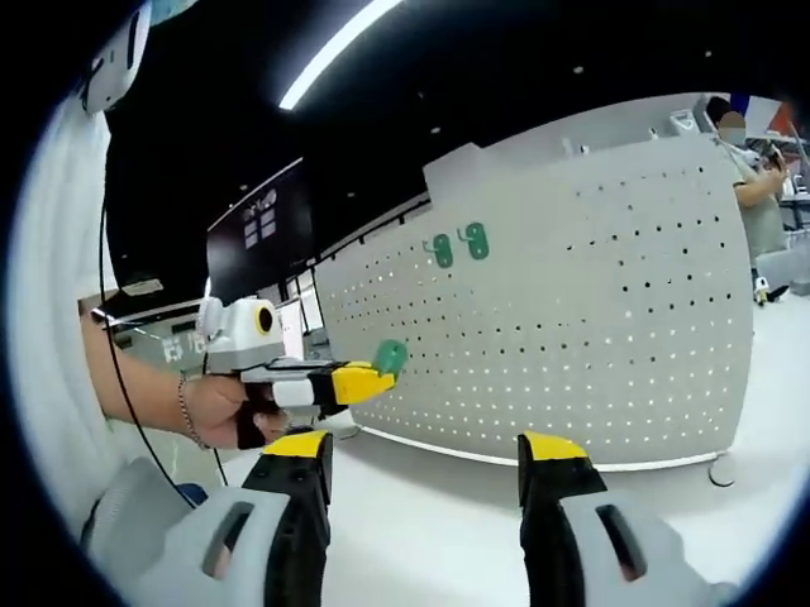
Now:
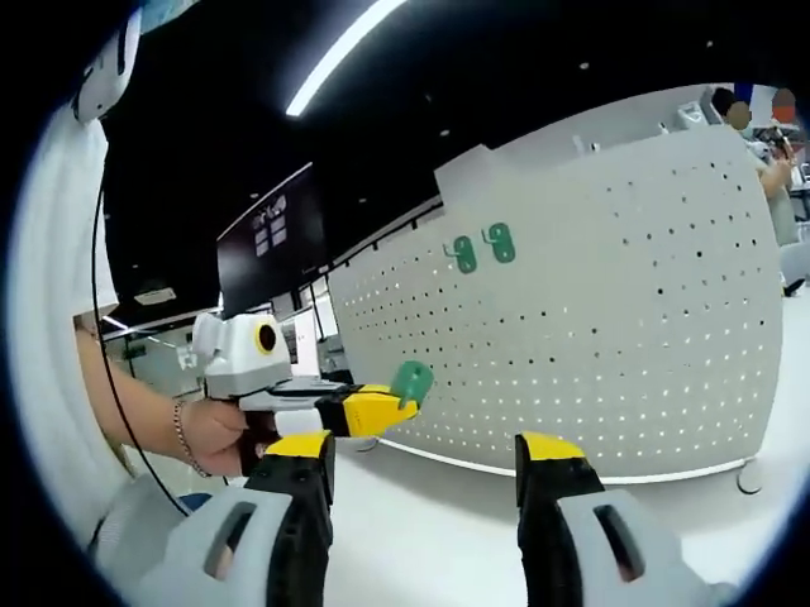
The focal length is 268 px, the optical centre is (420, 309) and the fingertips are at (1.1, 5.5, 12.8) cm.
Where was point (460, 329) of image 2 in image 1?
[437, 320]
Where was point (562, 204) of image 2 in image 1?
[535, 206]
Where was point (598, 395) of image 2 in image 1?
[565, 384]
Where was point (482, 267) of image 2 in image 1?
[458, 263]
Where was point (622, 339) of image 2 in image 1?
[588, 332]
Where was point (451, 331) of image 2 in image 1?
[429, 322]
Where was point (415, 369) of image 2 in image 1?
[394, 347]
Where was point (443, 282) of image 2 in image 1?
[423, 276]
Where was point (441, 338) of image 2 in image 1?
[419, 328]
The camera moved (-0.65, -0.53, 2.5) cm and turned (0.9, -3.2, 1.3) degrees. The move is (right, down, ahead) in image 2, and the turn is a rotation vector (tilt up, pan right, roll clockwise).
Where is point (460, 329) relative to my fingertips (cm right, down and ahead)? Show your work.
Same point in image 1: (437, 320)
Lens distortion: small
With the camera's turn undone = (437, 320) rotated by (-0.9, 3.2, -1.3) degrees = (452, 324)
Disparity in x = 452 − 460 = -8 px, too small to triangulate
Depth by eye ≈ 34.1 cm
Right of the camera = (x − centre x) × depth / focal length = (460 − 420) × 34.1 / 268 = 5.1 cm
Down from the camera = (y − centre y) × depth / focal length = (329 − 309) × 34.1 / 268 = 2.5 cm
Offset = (right, down, depth) − fingertips = (5.1, 2.5, 34.1) − (1.1, 5.5, 12.8) = (4.0, -3.0, 21.3) cm
If I closed now, would that point be between the fingertips? no
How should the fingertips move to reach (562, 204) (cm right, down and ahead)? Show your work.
Same point in image 1: (535, 206)
Lens distortion: too large to triangulate
Depth by eye ≈ 22.4 cm
Right of the camera ≈ 14.1 cm
Down from the camera ≈ -10.5 cm
Offset = (right, down, depth) − fingertips = (14.1, -10.5, 22.4) − (1.1, 5.5, 12.8) = (13.0, -16.0, 9.6) cm
If I closed now, would that point be between the fingertips? no
